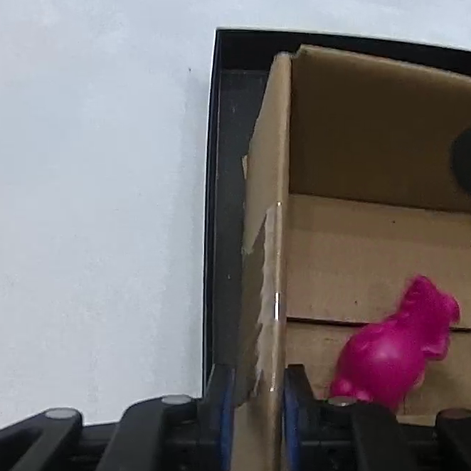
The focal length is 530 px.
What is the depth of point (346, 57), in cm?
19.1
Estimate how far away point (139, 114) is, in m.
0.31
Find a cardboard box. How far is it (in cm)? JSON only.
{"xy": [354, 202], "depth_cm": 27.4}
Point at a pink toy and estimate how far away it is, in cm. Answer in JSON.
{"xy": [381, 362], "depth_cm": 20.8}
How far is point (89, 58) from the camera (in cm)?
33.1
